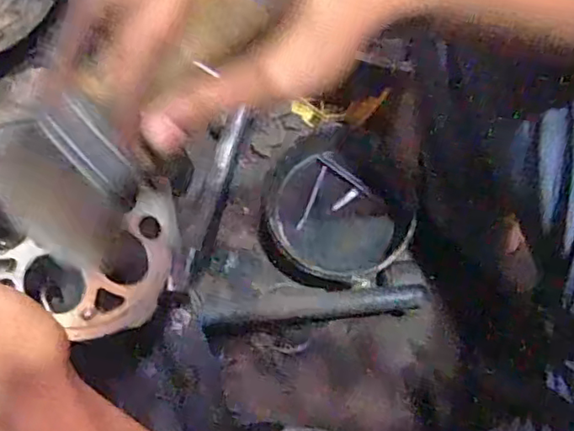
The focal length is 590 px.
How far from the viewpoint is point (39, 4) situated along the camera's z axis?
2.643 feet

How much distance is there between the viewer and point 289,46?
24.5 centimetres

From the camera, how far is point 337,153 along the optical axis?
801 mm

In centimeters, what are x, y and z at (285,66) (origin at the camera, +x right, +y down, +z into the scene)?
(-0.1, -6.3, 24.7)

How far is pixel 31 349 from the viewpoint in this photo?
228mm

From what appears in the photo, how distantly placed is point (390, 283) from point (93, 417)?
0.528m

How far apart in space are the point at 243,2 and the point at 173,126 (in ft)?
0.204

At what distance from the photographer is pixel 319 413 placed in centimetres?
73.9

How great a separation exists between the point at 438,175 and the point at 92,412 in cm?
61.9

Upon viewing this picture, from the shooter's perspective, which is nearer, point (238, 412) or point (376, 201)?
point (238, 412)

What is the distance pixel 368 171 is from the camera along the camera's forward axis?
31.46 inches

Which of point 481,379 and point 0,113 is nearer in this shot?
point 481,379

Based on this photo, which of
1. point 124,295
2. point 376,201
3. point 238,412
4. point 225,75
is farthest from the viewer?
point 376,201

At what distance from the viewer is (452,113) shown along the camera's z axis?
756 mm

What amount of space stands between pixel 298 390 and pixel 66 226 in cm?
52.3

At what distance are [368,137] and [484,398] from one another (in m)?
0.369

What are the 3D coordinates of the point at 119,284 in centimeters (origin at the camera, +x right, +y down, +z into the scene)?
(-8.6, 3.5, 30.1)

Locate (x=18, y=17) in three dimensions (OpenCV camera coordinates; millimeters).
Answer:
(-369, -272, 804)

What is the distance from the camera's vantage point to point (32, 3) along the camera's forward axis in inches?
31.71

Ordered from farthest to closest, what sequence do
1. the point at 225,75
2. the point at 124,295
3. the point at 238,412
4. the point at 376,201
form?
the point at 376,201, the point at 238,412, the point at 124,295, the point at 225,75

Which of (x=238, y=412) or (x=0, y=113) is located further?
(x=0, y=113)

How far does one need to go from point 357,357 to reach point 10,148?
1.932 feet

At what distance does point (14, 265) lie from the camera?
10.59 inches
